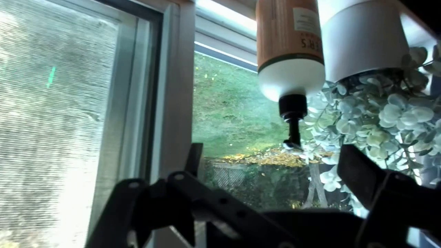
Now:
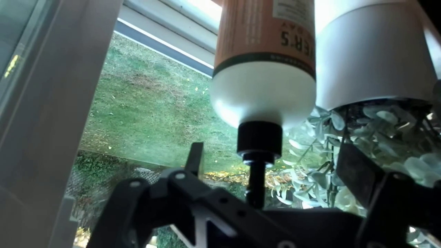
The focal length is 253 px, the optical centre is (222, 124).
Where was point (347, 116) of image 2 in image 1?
[348, 84]
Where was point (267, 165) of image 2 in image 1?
[299, 120]
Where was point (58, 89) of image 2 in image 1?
[178, 90]
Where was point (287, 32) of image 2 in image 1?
[304, 38]
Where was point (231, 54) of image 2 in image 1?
[271, 56]
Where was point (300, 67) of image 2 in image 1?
[314, 59]
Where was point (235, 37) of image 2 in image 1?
[272, 45]
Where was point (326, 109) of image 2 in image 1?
[333, 81]
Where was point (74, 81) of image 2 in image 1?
[184, 84]
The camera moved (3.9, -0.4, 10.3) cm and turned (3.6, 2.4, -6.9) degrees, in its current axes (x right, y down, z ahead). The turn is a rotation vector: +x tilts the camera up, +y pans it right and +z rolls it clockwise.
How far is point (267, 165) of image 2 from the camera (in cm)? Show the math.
Same point in image 1: (299, 120)
Lens distortion: small
With the camera's turn undone = (299, 120) rotated by (-3.6, -2.4, 6.9) degrees = (287, 144)
Shift in y = 144 - 165 = -21 px
Pixels from centre = 144 - 124 = 20 px
Depth = (focal length * move down - pixels from centre * move ahead) / shift = (253 * (-0.4) - 20 * 10.3) / (-21) = (-101.2 - 206) / (-21) = -307.2 / (-21) = 14.6 cm
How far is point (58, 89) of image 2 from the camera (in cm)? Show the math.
Same point in image 1: (178, 90)
Lens distortion: small
With the camera's turn undone = (178, 90) rotated by (-3.6, -2.4, 6.9) degrees = (171, 100)
Shift in x = 171 - 58 = 113 px
Pixels from centre = 171 - 222 = -51 px
Depth = (focal length * move right - pixels from centre * move ahead) / shift = (253 * 3.9 - (-51) * 10.3) / 113 = (986.7 - (-525.3)) / 113 = 1512 / 113 = 13.4 cm
